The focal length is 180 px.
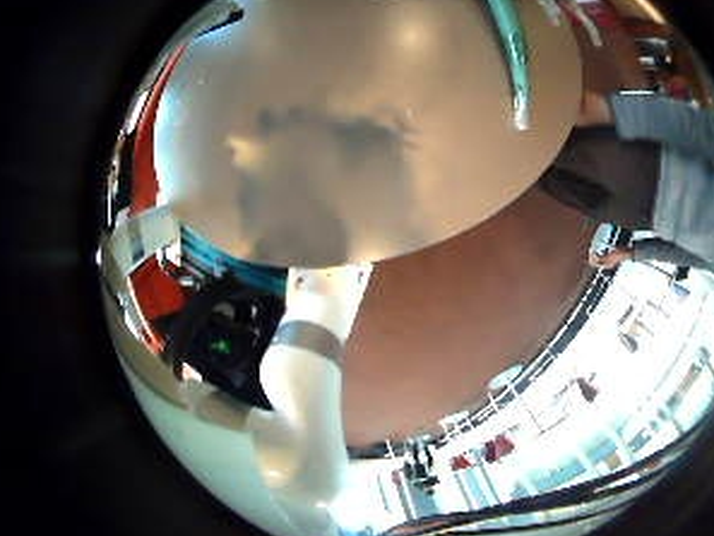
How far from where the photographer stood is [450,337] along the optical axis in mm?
1053

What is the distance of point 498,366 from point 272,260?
212.6cm

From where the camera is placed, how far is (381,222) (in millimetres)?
209

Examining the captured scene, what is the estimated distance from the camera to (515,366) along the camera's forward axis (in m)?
1.427

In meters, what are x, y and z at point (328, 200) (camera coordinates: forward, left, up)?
(0.205, 0.036, 0.075)

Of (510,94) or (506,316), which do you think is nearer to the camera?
(510,94)

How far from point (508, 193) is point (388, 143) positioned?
172 mm

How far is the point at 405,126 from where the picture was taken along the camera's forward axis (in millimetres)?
154

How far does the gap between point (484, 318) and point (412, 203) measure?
4.029 ft

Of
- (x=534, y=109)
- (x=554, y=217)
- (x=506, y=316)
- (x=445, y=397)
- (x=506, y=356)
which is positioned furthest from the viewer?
(x=445, y=397)

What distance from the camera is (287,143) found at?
0.589 feet

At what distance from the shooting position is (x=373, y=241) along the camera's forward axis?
0.221 metres

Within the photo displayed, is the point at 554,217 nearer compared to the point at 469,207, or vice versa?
the point at 469,207

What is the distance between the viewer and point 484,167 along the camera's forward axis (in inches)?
6.18

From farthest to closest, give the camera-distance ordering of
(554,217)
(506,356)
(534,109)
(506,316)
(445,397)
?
(445,397), (506,356), (506,316), (554,217), (534,109)

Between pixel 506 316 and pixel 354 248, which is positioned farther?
pixel 506 316

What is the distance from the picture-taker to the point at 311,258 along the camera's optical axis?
0.797 ft

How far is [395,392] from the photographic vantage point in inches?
49.55

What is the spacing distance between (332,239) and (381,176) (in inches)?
3.70

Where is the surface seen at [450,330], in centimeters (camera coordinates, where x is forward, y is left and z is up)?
(102.2, -56.4, -42.1)

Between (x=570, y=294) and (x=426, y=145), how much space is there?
2.260 m

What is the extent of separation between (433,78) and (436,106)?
0.124 feet

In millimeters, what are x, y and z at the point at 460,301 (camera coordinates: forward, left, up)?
(935, -586, -217)
